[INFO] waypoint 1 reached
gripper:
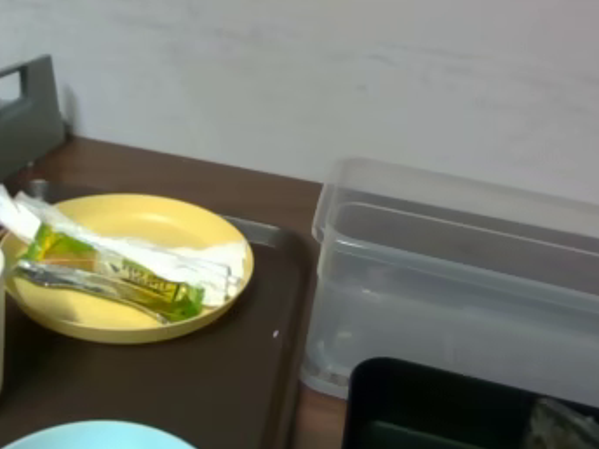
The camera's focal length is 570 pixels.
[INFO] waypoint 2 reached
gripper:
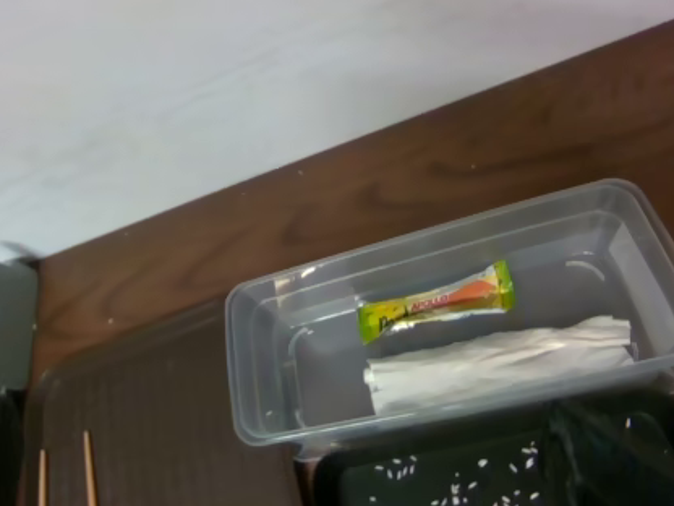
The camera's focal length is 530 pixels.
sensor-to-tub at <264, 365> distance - 18.0 inches.
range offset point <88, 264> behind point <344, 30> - 6.6 inches.
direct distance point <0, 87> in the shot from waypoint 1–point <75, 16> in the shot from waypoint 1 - 4.4 inches.
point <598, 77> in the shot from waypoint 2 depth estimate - 21.6 inches.
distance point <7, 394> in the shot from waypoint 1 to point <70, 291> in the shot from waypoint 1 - 3.9 inches.
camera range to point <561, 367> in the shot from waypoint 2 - 16.7 inches.
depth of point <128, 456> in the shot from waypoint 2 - 20.2 inches.
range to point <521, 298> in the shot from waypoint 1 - 15.0 inches.
